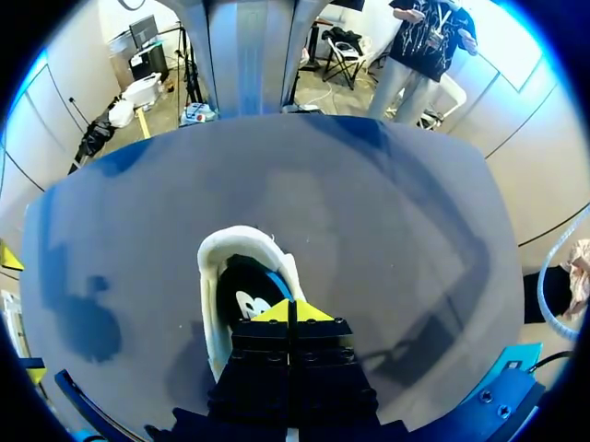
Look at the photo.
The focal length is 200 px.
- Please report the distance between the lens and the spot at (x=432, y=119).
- ~1.050 m
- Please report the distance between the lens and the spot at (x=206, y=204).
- ~0.228 m
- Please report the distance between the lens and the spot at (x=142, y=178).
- ~0.228 m
